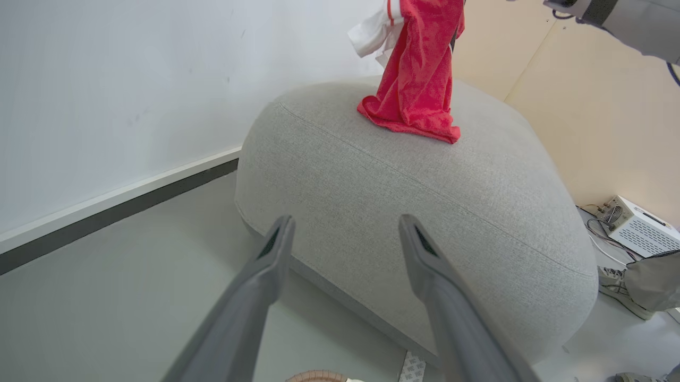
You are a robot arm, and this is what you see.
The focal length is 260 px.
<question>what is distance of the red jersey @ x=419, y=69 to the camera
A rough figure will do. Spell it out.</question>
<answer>Thirty-three centimetres</answer>
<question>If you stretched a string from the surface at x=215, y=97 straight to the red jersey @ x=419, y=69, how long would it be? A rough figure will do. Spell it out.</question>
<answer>Forty-four centimetres</answer>
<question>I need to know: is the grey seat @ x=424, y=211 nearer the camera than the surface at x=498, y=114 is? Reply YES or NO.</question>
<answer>YES</answer>
